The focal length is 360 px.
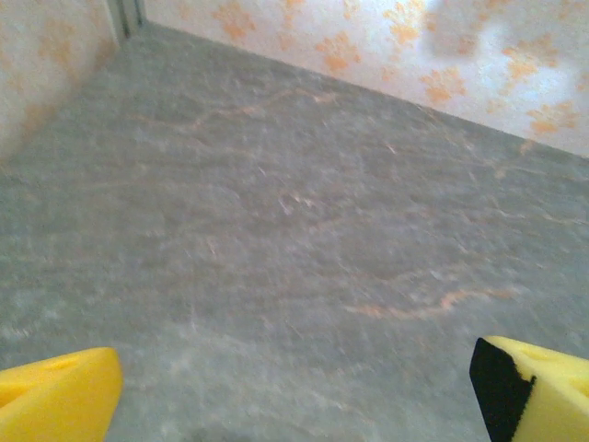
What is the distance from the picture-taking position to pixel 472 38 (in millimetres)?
413

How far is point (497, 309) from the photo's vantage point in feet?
1.127

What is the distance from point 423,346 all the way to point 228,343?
168mm

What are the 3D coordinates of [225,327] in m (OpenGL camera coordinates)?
(-0.054, -0.087, -0.299)

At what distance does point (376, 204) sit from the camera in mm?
390

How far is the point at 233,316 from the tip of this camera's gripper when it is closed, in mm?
222

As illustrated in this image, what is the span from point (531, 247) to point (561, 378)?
0.386m

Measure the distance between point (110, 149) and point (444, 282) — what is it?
0.366 metres

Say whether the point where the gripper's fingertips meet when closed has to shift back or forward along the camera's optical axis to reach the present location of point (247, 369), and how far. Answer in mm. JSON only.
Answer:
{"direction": "forward", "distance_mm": 191}

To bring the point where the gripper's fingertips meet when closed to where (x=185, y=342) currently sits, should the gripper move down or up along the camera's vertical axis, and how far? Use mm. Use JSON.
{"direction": "down", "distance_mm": 62}

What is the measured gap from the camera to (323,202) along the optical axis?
0.382 m

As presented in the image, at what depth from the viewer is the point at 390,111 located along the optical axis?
18.78 inches

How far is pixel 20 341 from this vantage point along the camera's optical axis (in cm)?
27.3

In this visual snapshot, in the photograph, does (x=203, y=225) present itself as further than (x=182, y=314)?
Yes

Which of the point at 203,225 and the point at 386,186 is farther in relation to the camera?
the point at 386,186

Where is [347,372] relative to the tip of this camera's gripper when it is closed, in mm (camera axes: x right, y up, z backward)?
(46, -88, -200)

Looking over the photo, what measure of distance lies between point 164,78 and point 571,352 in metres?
0.526

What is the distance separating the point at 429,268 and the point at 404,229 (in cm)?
4.7

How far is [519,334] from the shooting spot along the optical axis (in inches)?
13.11

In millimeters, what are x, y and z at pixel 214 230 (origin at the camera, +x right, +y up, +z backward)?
(-72, -8, -346)

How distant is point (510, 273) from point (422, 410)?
0.574 ft

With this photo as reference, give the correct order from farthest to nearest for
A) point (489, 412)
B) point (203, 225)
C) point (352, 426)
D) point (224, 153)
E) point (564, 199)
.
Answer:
1. point (564, 199)
2. point (224, 153)
3. point (203, 225)
4. point (352, 426)
5. point (489, 412)

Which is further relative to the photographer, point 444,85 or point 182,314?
point 444,85

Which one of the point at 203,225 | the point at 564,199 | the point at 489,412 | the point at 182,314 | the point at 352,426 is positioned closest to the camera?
the point at 489,412

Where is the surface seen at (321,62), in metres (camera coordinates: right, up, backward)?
(0.043, 0.217, -0.490)

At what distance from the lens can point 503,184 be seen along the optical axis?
434mm

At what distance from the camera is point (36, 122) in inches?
16.10
